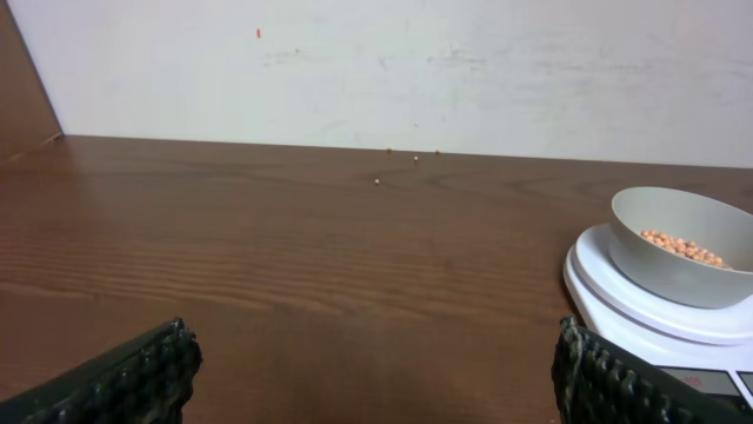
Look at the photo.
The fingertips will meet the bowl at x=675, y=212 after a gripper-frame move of 26.7 cm right, 7.7 cm down and 23.6 cm forward.
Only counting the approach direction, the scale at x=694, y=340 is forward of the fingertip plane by 13.3 cm.
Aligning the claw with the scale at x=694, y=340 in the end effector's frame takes 22.6 cm right and 12.9 cm down.
